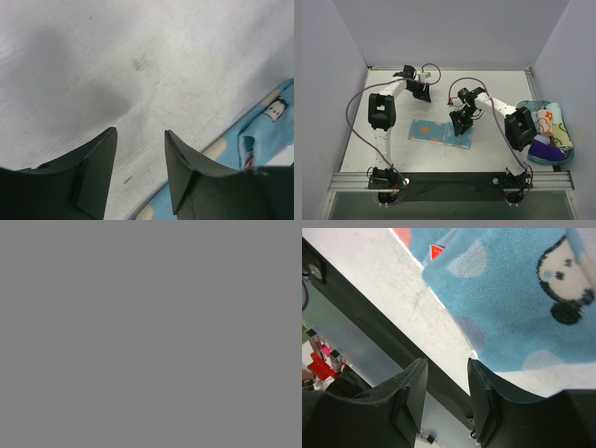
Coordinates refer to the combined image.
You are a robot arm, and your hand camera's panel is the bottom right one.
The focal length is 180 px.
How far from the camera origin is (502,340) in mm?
181

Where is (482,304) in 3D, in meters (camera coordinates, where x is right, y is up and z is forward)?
(0.032, 0.030, 0.167)

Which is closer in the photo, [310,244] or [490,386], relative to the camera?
[490,386]

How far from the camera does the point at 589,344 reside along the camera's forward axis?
13.8 cm

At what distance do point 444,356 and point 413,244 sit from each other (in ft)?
0.566

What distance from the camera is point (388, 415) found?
5.8 centimetres

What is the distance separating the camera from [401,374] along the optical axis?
0.344 ft

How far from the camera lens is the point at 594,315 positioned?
0.120m

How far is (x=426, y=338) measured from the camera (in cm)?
29.2

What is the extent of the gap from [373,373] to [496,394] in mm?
610

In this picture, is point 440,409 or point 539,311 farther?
point 440,409

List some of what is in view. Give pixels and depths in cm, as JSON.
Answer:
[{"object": "light blue towel", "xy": [518, 297], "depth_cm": 14.1}, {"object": "dark rail", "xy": [371, 333], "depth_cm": 40.6}]

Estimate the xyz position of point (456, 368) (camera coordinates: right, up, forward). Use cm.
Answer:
(1.3, -5.3, 30.3)

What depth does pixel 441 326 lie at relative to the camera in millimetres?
252

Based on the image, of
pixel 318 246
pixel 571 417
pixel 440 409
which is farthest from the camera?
pixel 440 409

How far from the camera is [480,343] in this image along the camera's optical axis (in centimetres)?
20.3

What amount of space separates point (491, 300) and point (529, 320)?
36mm

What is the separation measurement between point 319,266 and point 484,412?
1.256 ft
